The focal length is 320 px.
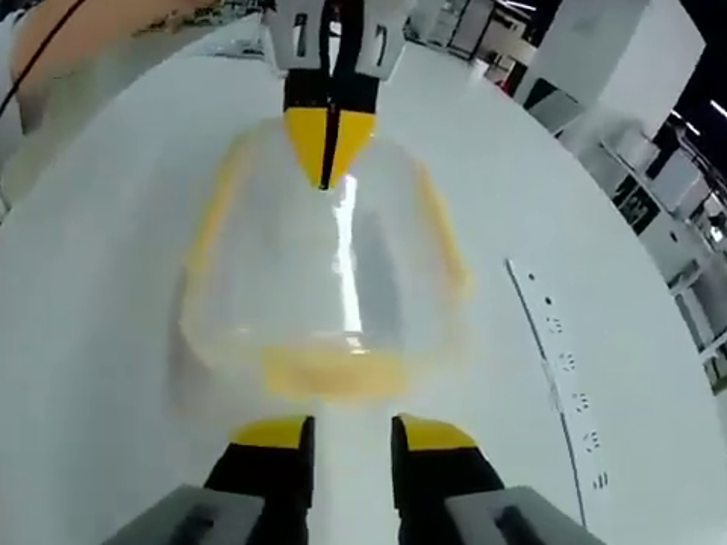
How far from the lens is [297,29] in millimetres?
129

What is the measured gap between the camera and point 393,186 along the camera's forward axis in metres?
0.360

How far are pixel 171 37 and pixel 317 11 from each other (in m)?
4.892

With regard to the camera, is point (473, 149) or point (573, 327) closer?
point (573, 327)

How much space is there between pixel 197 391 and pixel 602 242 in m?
0.655

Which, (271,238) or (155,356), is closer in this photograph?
(155,356)

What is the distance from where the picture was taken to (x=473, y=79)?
3.773 ft

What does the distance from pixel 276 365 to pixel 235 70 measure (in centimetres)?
58.9

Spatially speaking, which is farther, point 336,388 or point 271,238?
point 271,238

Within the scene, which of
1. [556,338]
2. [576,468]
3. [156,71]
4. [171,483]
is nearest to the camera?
[171,483]

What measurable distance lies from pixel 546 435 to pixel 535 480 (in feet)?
0.138

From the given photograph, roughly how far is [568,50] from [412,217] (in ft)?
10.677

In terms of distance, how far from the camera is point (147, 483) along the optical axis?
0.118 meters

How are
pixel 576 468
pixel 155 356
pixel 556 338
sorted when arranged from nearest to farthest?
1. pixel 155 356
2. pixel 576 468
3. pixel 556 338

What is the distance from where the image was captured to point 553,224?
442 millimetres

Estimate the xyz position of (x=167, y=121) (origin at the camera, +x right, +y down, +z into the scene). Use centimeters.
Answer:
(-25.9, -20.4, 33.4)

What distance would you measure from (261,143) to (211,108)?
13.2cm

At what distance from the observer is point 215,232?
245 millimetres

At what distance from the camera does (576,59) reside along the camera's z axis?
1.947m

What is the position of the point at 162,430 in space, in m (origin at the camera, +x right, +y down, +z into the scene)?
(-0.116, 0.092, 0.142)

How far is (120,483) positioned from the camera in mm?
111

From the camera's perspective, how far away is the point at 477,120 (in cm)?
67.7

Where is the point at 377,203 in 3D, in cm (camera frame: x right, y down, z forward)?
(1.5, -7.2, 32.9)
